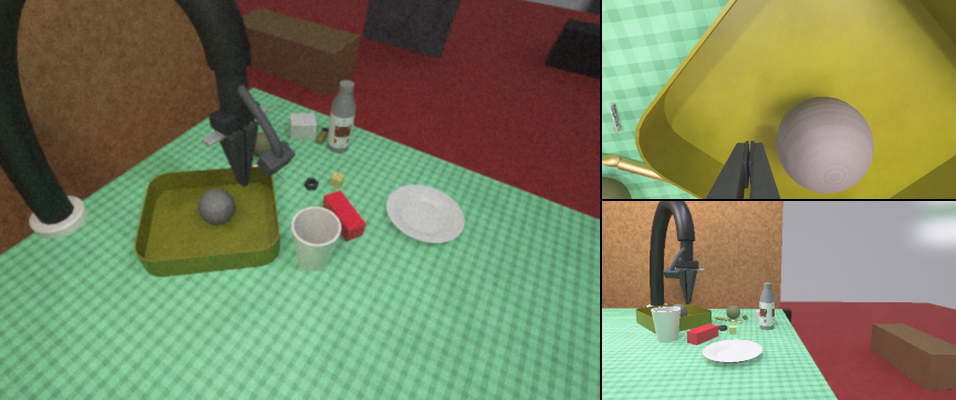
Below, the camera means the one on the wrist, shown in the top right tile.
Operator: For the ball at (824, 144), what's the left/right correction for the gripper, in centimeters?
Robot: 4.3 centimeters right
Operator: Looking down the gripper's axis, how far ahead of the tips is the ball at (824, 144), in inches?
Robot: approx. 0.5 inches
